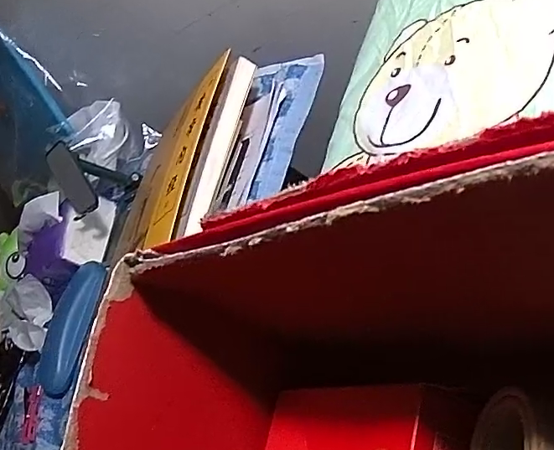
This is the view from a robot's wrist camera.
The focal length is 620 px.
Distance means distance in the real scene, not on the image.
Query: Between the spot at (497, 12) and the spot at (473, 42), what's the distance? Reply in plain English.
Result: The Euclidean distance from the spot at (497, 12) to the spot at (473, 42) measures 26 millimetres.
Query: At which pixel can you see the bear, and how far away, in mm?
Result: (463, 68), 353 millimetres
